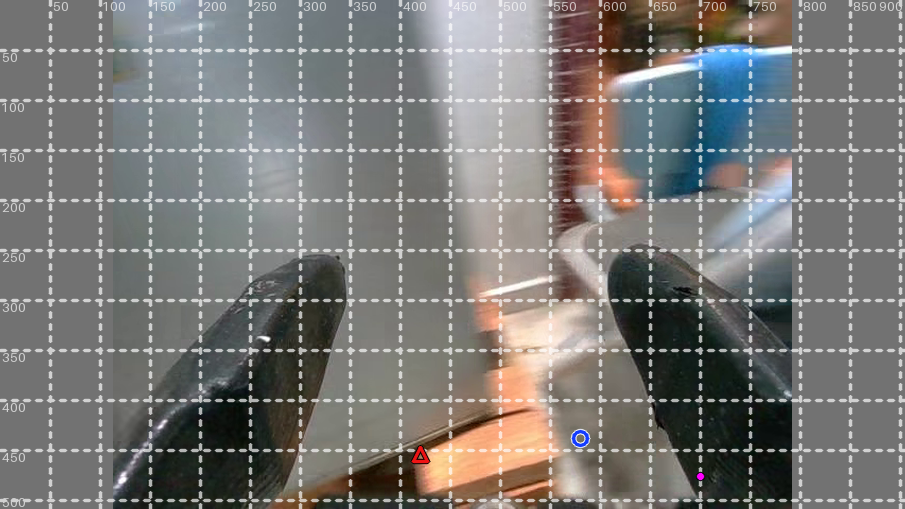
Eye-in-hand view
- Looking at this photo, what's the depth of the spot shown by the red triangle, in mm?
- The spot shown by the red triangle appears at a camera distance of 732 mm.
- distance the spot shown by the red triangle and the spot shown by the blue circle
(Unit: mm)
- The real-world distance between the spot shown by the red triangle and the spot shown by the blue circle is approximately 285 mm.
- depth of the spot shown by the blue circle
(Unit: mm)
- The spot shown by the blue circle appears at a camera distance of 767 mm.
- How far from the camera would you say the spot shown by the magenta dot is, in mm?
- The spot shown by the magenta dot appears at a camera distance of 70 mm.
